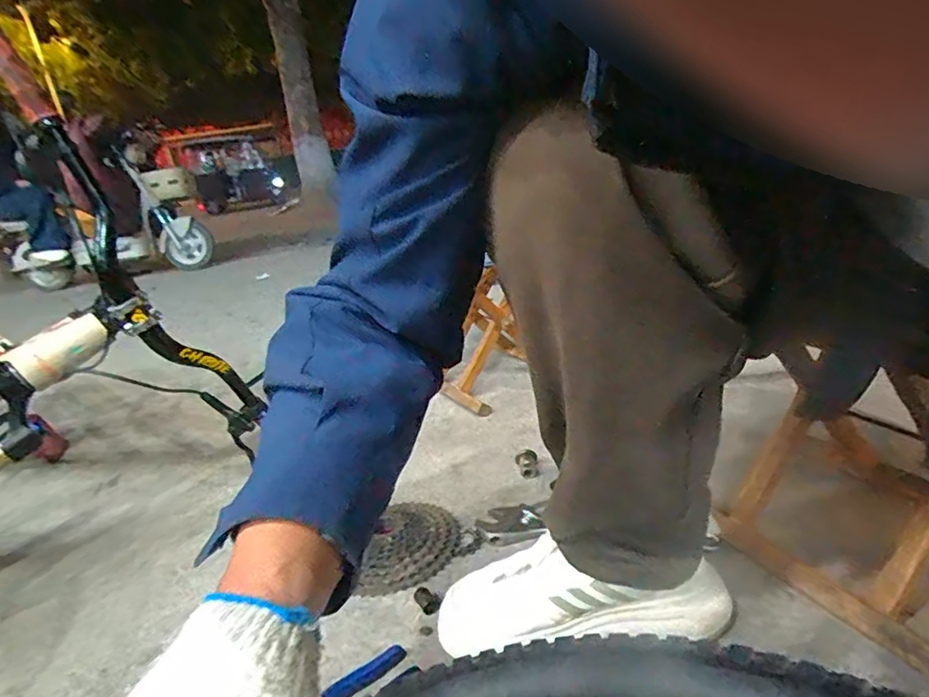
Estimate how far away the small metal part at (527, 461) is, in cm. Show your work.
Edge pixels: (527, 448), (527, 478)
Physical size ≈ 4.5 cm
Size in the image = 478 − 448 = 30 px
Focal length ≈ 550 px
Distance from the camera = focal length × physical size / size in the image = 550 × 4.5 / 30 = 82.5 cm
